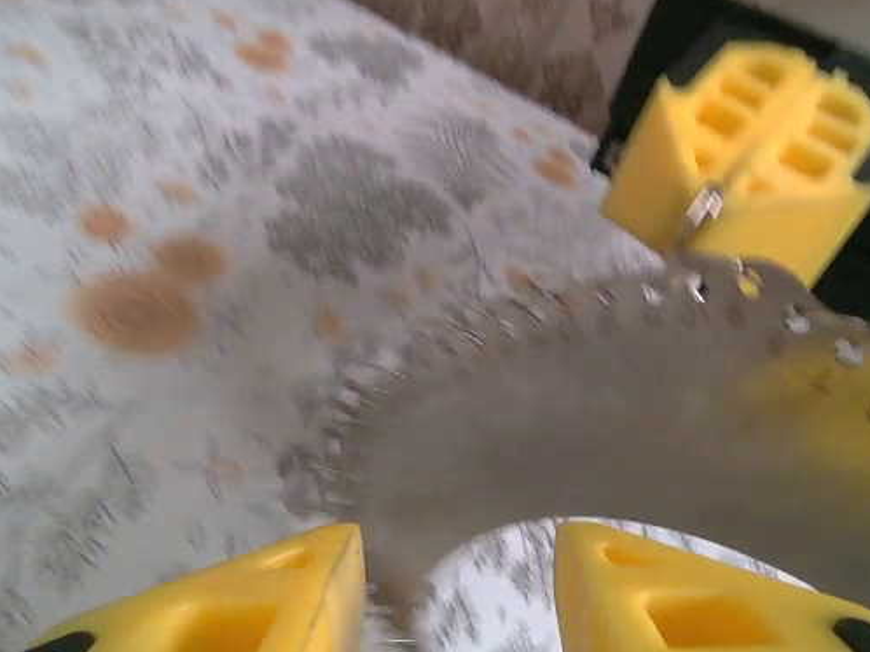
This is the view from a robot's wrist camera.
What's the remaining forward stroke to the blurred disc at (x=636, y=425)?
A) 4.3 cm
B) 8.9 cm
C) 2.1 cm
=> A
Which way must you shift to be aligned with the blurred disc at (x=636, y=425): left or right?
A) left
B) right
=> B
